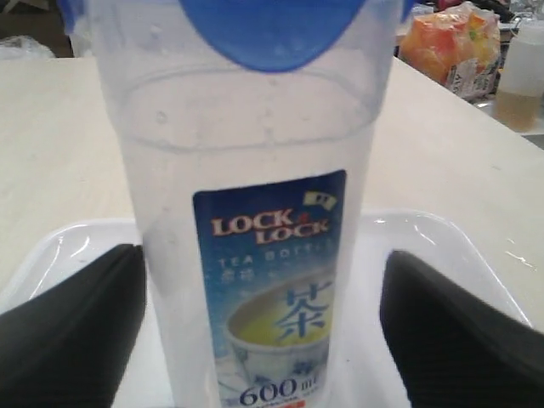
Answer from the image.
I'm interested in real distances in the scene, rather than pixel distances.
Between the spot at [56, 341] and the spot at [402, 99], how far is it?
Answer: 463 millimeters
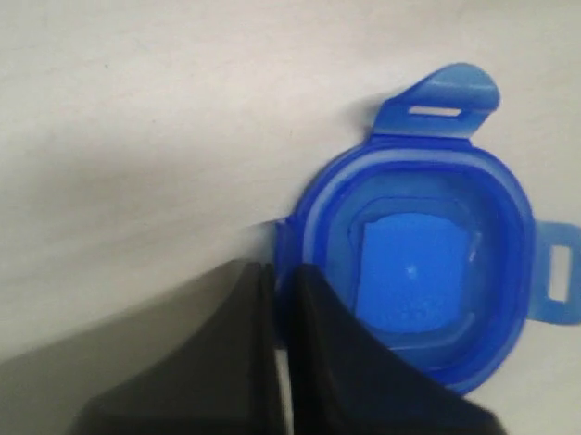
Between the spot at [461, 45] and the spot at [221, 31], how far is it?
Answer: 76 millimeters
